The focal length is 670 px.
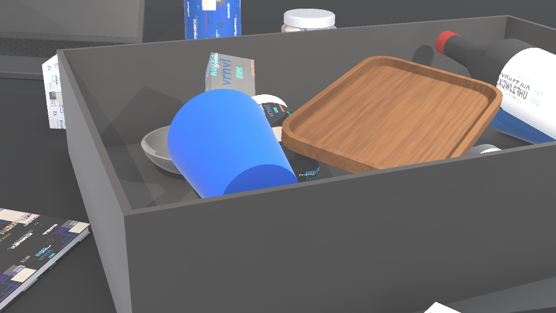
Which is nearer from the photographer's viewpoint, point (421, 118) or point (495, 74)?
point (421, 118)

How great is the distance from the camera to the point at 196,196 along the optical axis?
0.532 metres

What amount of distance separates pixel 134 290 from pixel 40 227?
0.226 meters

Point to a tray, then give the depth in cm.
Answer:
(391,117), 62.7 cm

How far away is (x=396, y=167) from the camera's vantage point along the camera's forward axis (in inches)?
17.73

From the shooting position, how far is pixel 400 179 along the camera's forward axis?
45.0 cm

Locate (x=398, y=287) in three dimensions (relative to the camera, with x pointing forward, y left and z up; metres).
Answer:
(0.487, -0.087, -0.094)

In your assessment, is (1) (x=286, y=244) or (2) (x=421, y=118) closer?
(1) (x=286, y=244)

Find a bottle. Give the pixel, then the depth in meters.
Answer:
(511, 75), 0.708 meters

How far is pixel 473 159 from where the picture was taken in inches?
18.42

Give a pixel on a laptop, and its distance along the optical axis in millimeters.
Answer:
(62, 29), 1215 millimeters

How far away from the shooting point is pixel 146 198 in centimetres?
66.1

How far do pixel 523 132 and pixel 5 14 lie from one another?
928 mm

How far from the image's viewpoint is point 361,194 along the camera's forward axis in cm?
44.2

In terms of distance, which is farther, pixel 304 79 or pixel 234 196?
pixel 304 79

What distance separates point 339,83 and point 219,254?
293mm

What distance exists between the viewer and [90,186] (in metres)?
0.558

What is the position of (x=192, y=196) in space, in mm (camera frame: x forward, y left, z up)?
(534, 68, -32)

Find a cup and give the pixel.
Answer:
(226,145)

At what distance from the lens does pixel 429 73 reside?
0.708m
